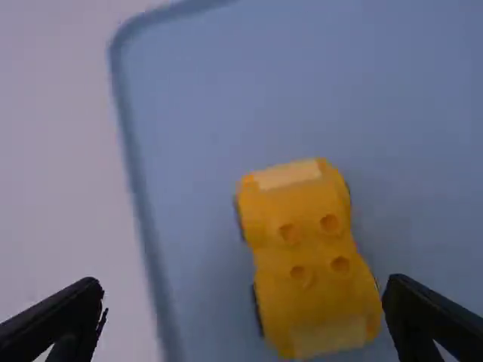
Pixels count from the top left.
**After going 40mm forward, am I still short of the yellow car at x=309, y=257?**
No

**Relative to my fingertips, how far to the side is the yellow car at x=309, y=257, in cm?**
It comes to 2.8cm right.

